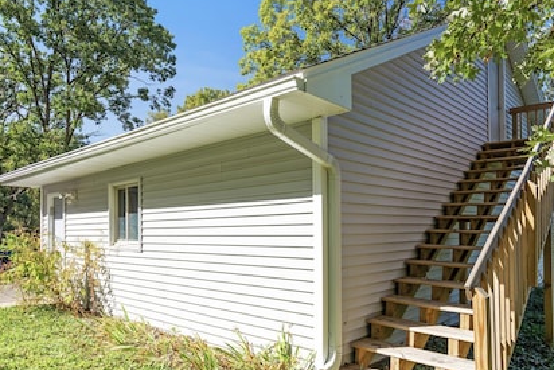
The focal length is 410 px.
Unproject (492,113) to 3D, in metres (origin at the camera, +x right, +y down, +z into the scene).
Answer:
(4.10, -1.35, 7.51)

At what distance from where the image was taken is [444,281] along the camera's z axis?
4343 millimetres

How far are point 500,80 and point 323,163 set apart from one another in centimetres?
589

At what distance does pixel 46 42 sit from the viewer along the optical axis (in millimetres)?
17368

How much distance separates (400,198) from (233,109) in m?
2.37

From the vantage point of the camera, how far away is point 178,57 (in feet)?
66.2

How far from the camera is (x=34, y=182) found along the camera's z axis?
30.0 ft

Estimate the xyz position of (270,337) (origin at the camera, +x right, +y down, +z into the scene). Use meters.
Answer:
(-0.06, 1.64, 4.35)

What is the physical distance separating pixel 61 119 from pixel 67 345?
15.0 m

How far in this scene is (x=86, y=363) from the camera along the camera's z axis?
4726 mm

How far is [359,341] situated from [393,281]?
2.89 feet

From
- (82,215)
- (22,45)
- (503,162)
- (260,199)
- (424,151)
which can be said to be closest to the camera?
(260,199)

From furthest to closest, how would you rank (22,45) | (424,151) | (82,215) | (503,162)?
(22,45)
(82,215)
(503,162)
(424,151)

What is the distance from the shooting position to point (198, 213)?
541 cm

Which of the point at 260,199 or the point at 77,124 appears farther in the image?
the point at 77,124

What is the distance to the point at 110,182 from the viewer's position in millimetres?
7226

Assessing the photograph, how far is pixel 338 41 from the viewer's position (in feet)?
45.6

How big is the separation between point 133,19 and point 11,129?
694 centimetres

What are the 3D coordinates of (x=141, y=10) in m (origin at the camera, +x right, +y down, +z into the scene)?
(-6.06, -7.88, 18.68)

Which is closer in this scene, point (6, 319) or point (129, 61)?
point (6, 319)

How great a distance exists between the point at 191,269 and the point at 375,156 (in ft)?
9.37

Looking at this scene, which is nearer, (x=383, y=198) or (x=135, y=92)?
(x=383, y=198)

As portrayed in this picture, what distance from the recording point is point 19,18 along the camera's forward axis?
55.0 feet
